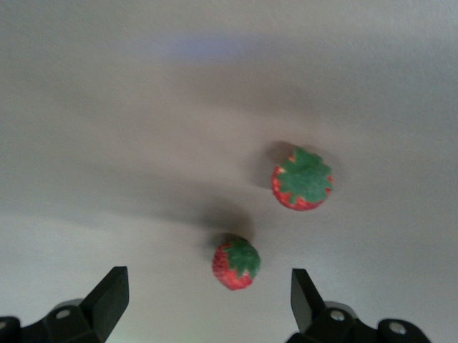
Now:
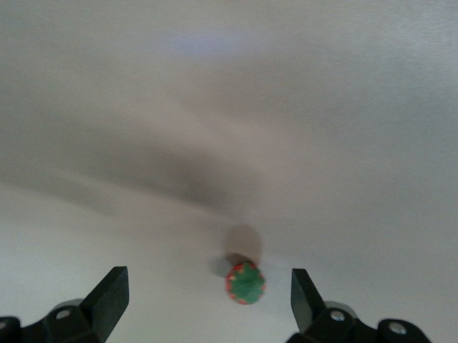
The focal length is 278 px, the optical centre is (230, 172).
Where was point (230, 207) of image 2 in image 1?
[261, 59]
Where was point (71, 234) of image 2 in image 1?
[51, 149]
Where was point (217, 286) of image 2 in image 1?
[258, 208]
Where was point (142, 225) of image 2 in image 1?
[139, 117]
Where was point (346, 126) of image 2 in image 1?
out of view
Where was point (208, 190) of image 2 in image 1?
[223, 31]
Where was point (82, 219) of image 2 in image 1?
[58, 122]
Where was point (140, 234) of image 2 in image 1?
[139, 133]
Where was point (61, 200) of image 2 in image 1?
[23, 92]
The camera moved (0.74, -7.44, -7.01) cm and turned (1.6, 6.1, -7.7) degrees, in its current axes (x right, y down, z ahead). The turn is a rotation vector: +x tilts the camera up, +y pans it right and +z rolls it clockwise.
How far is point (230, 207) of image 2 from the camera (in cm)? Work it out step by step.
In image 1: (261, 59)
Lens distortion: small
With the camera's turn undone = (261, 59) rotated by (-1.6, -6.1, 7.7) degrees = (245, 72)
Shift in y = 72 - 207 = -135 px
Pixels from centre = 72 - 172 = -100 px
Depth = (focal length × move down - pixels from centre × move ahead) / shift = (278 × (-7.44) - (-100) × (-7.01)) / (-135) = (-2068.32 - 701) / (-135) = -2769.32 / (-135) = 20.5 cm
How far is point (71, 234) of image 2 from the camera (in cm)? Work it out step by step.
In image 1: (51, 149)
Lens distortion: small
With the camera's turn undone = (51, 149) rotated by (-1.6, -6.1, 7.7) degrees = (11, 128)
Shift in y = 128 - 234 = -106 px
Pixels from centre = 128 - 172 = -44 px
Depth = (focal length × move down - pixels from centre × move ahead) / shift = (278 × (-7.44) - (-44) × (-7.01)) / (-106) = (-2068.32 - 308.44) / (-106) = -2376.76 / (-106) = 22.4 cm
